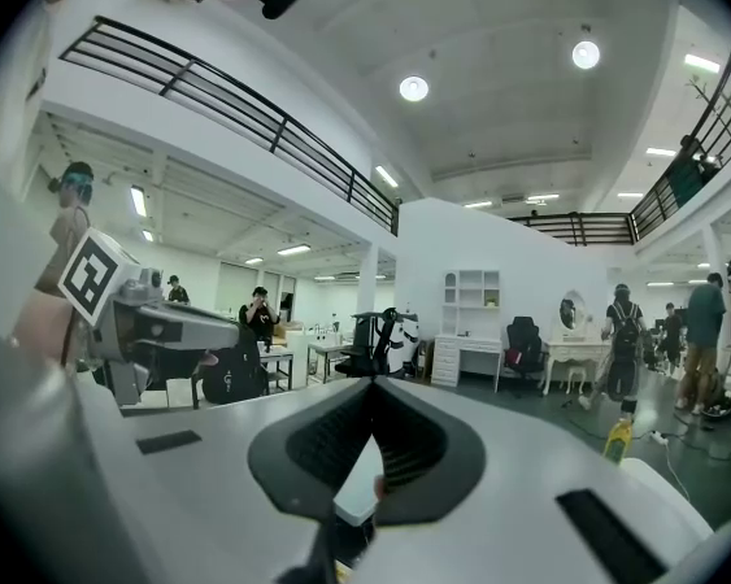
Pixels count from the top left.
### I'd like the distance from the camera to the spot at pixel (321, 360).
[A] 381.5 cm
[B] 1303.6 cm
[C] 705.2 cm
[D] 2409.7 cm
A

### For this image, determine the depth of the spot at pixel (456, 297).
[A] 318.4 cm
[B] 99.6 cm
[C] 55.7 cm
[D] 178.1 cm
A

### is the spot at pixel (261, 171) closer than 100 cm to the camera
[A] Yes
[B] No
B

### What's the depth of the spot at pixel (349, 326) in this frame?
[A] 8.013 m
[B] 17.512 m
A

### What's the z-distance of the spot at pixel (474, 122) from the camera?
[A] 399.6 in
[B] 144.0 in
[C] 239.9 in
B

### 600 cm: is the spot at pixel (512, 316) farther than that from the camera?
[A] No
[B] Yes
A

